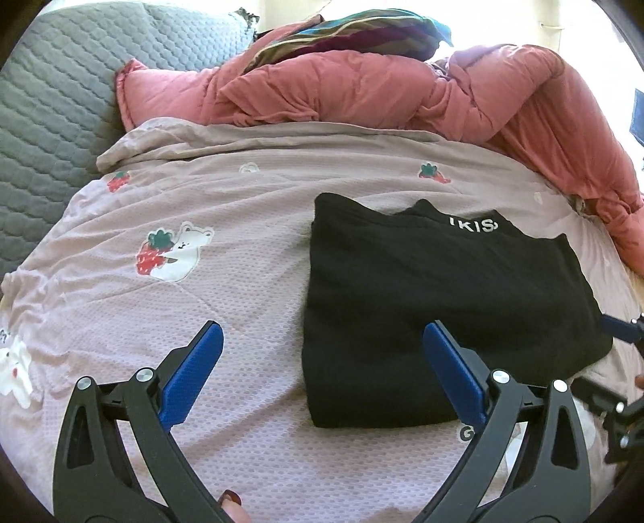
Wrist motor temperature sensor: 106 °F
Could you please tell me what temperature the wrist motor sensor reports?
106 °F

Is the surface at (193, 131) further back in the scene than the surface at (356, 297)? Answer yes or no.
yes

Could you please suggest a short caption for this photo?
Grippers over a garment on a bed

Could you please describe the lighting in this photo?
Bright daylight, overexposed at the top

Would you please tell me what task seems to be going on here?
Clothing seems to be being folded on a bed using grippers.

